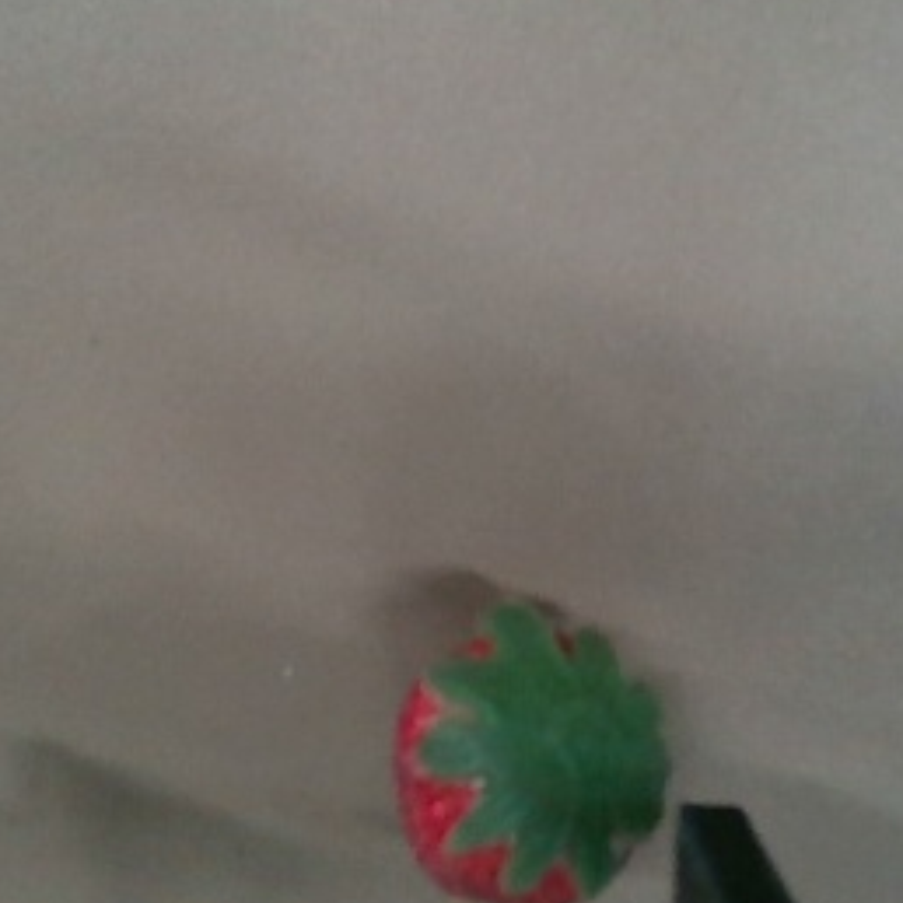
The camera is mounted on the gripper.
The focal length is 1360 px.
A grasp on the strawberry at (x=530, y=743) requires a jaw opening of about 1.2 in.
